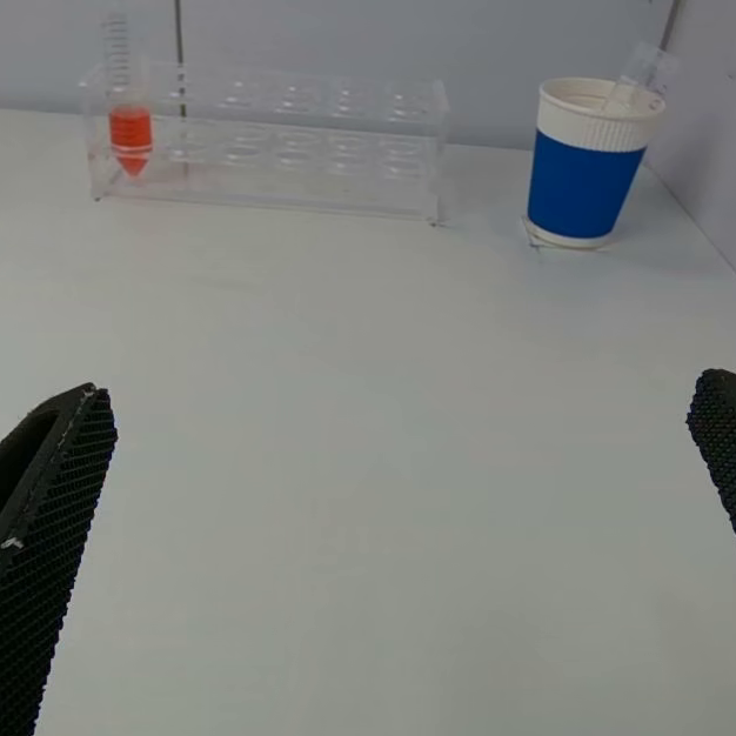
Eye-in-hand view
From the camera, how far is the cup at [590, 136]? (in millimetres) 457 millimeters
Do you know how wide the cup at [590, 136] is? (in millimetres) 63 millimeters
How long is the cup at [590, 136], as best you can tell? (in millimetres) 111 millimeters
